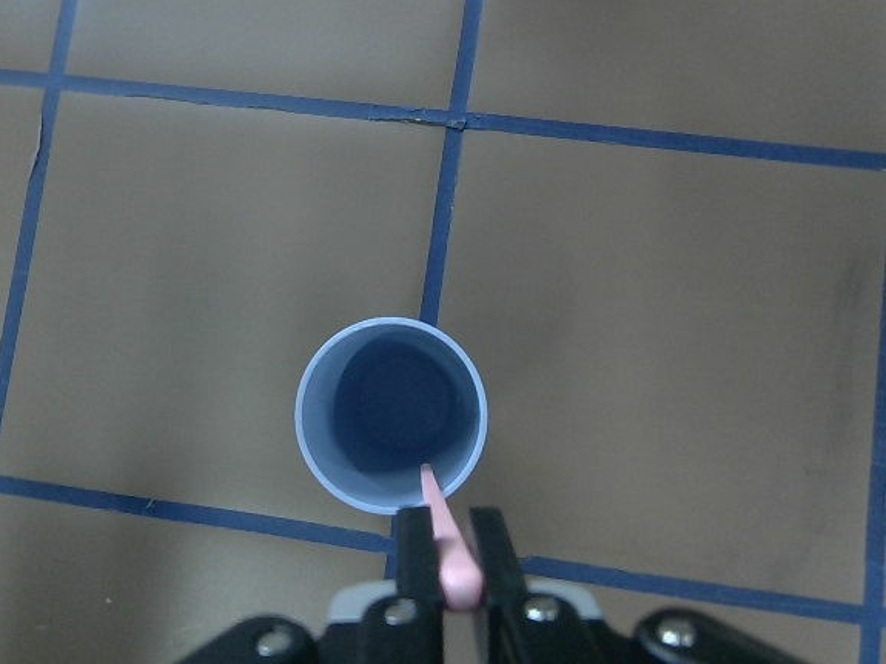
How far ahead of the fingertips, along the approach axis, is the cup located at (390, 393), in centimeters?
23.4
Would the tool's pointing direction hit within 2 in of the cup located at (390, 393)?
yep
